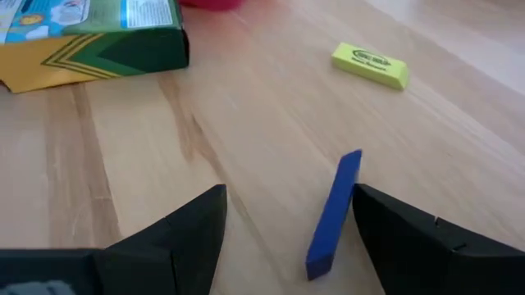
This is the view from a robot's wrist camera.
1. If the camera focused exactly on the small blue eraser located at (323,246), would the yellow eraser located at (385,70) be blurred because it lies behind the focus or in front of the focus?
behind the focus
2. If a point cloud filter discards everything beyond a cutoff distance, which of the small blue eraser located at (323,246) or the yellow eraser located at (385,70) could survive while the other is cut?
the small blue eraser
